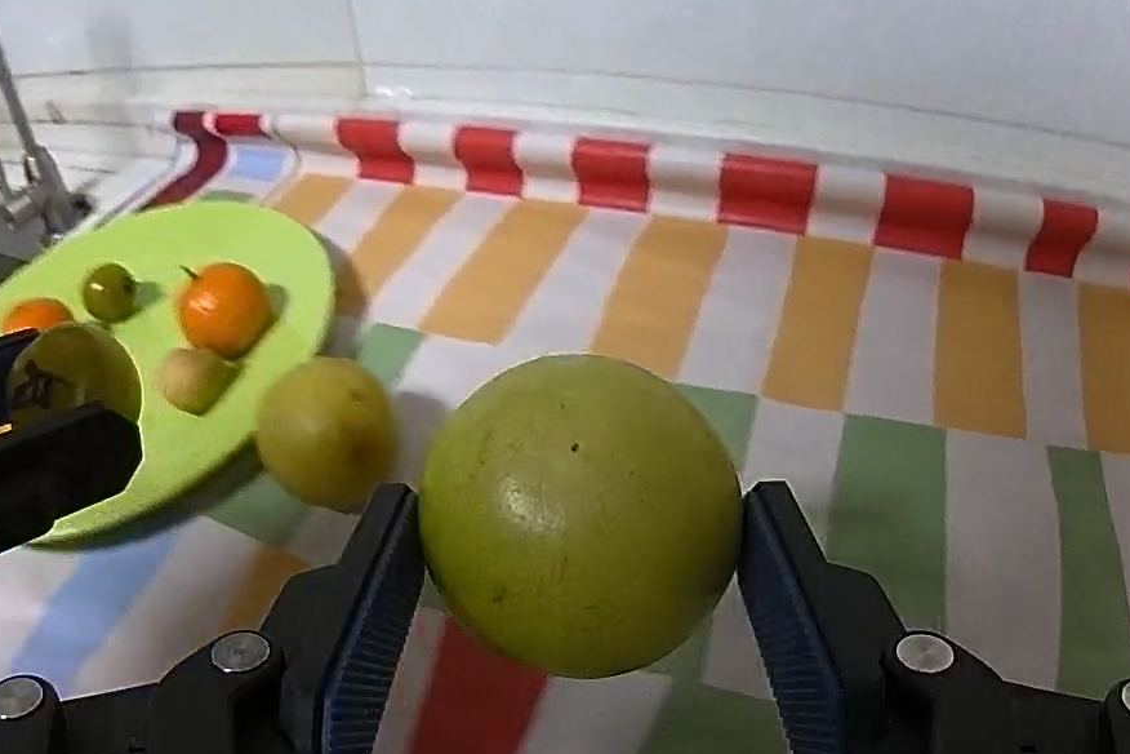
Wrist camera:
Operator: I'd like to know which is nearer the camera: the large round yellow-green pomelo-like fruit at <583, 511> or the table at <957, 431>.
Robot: large round yellow-green pomelo-like fruit
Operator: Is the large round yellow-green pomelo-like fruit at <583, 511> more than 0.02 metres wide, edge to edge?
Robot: yes
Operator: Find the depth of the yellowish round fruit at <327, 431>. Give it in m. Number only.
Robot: 0.234
